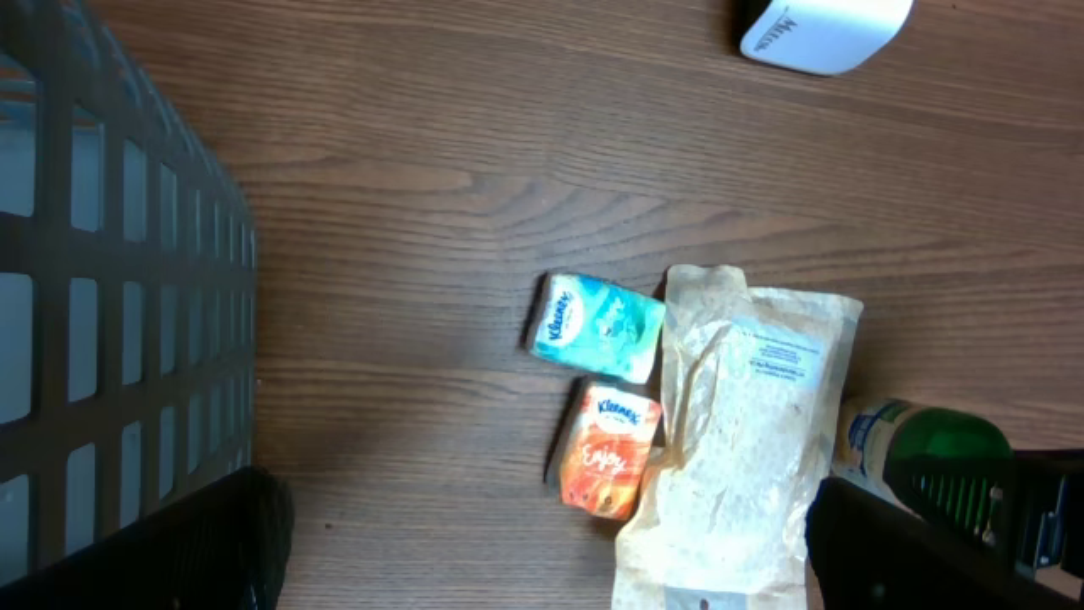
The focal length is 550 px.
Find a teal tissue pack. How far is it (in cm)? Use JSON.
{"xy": [597, 327], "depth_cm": 32.7}
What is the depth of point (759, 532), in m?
0.349
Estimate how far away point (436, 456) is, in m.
0.338
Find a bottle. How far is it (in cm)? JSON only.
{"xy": [893, 431], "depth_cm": 33.6}
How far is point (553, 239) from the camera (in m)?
0.351
